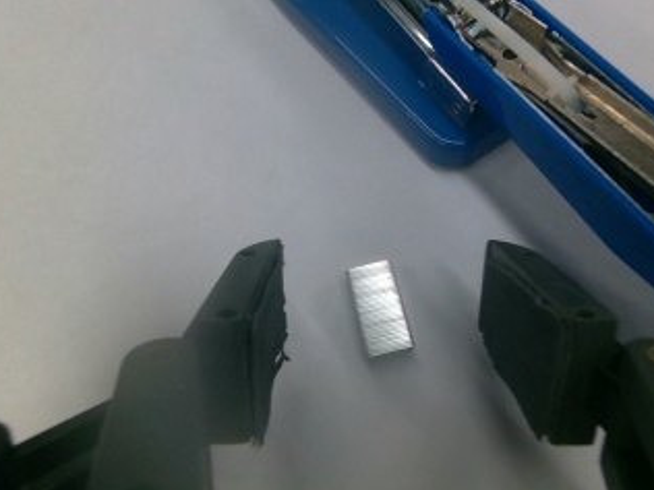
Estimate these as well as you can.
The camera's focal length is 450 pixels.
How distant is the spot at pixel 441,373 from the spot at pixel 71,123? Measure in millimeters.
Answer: Looks like 147 millimeters.
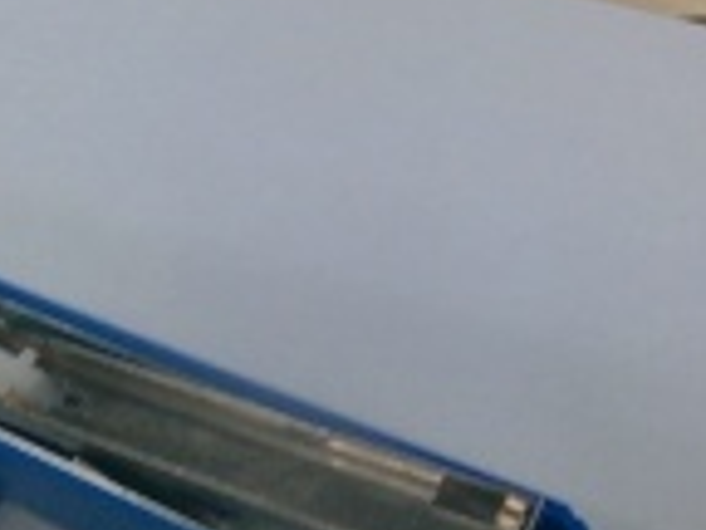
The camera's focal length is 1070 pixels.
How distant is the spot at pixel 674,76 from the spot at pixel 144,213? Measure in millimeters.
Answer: Looks like 126 millimeters.
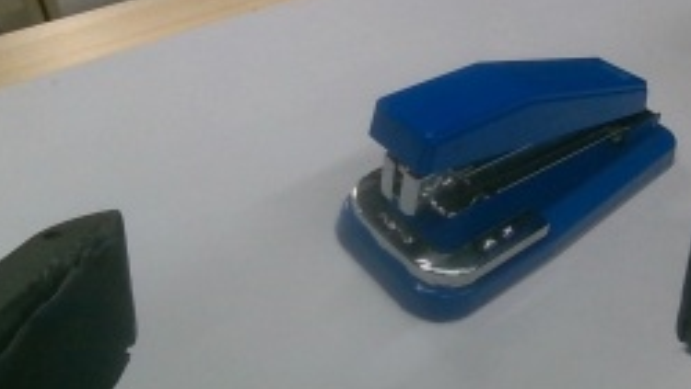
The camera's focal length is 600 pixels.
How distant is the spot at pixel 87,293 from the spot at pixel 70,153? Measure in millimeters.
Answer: Looks like 176 millimeters.
